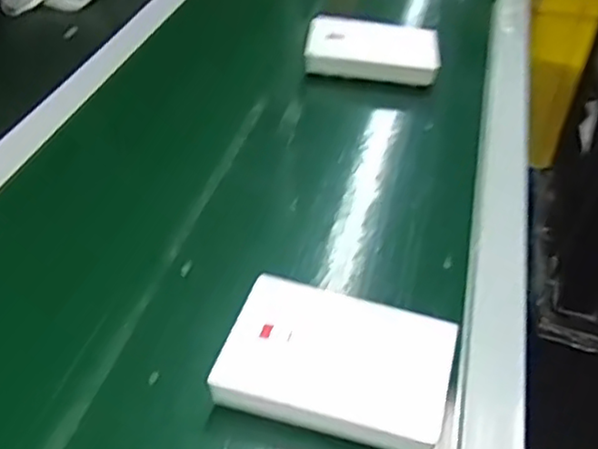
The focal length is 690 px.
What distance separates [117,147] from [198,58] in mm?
435

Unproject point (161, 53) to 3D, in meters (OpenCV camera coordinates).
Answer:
(-0.365, -0.454, 1.876)

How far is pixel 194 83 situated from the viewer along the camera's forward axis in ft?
6.274

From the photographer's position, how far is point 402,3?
139.5 cm

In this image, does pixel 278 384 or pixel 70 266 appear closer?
pixel 278 384

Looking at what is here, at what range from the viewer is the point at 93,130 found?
2084 mm

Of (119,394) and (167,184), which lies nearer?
(119,394)

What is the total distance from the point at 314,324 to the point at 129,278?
1976mm

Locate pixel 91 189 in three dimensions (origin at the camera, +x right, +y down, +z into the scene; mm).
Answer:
(-646, -108, 2199)

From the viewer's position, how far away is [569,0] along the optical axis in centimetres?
123.7

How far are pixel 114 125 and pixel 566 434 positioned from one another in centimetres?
147.6

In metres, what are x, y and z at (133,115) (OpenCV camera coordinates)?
(-0.479, -0.314, 2.045)

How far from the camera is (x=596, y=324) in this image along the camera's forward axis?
106.5cm

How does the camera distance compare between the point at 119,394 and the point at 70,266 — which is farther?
the point at 70,266

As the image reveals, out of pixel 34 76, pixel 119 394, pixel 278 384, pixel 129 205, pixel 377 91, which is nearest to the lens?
pixel 278 384

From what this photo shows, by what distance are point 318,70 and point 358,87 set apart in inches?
2.04

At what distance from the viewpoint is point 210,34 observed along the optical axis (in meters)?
1.781

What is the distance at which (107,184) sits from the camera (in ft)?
7.180

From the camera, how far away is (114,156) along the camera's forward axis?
2130 millimetres

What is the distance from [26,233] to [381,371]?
2.036 metres

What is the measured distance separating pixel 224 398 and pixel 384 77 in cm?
49.0

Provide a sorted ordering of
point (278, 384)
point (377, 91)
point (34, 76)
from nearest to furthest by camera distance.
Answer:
point (278, 384), point (377, 91), point (34, 76)

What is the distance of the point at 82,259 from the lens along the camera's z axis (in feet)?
7.572
